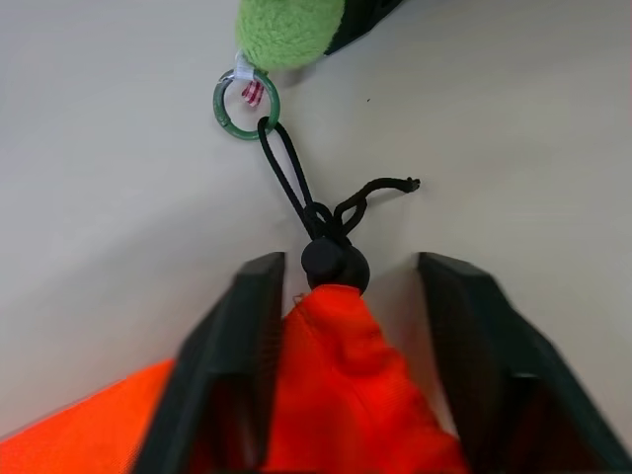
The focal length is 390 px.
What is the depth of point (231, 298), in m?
0.08
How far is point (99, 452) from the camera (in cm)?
10.7
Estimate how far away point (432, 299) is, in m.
0.10
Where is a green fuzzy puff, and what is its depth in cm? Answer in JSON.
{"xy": [281, 34], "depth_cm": 10.7}
